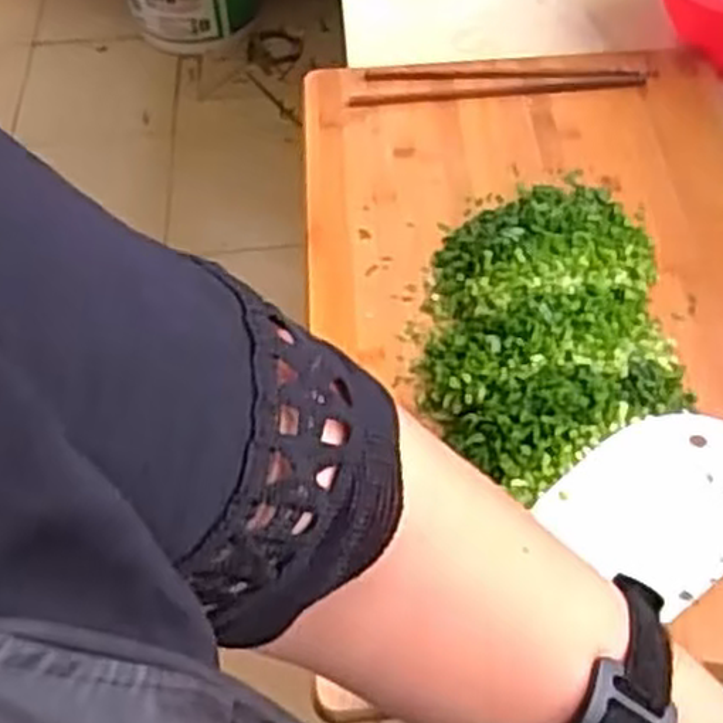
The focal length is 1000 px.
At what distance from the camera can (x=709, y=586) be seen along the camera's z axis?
56.3 cm

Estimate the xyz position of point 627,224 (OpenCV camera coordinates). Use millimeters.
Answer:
(189, -97, 689)

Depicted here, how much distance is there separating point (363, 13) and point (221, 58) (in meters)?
1.08

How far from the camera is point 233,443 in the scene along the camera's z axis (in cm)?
26.0

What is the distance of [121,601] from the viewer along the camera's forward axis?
0.775 feet

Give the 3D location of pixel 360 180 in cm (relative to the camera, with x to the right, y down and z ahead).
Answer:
(0.0, -13.6, 73.6)

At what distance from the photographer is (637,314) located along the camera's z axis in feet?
2.09

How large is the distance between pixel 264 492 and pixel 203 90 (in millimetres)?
1816

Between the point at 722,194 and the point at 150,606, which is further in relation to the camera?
the point at 722,194

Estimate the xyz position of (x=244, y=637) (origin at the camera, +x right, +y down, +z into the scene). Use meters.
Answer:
(-0.034, 0.079, 0.321)

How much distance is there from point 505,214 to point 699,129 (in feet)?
0.67

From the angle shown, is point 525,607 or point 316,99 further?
point 316,99

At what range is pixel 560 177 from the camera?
72.3 centimetres

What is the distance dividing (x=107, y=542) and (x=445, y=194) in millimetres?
537

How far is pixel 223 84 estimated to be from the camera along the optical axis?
194.2 cm

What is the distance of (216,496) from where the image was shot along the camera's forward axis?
0.849ft

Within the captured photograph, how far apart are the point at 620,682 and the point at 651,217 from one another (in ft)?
1.46

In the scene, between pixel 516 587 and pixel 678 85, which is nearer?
pixel 516 587

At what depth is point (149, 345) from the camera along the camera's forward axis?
23.9 cm

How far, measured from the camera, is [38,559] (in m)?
0.20

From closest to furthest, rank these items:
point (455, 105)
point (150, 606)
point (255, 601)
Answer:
point (150, 606) → point (255, 601) → point (455, 105)

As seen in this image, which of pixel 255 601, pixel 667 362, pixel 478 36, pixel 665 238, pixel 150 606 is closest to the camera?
pixel 150 606

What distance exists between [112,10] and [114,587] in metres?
2.06
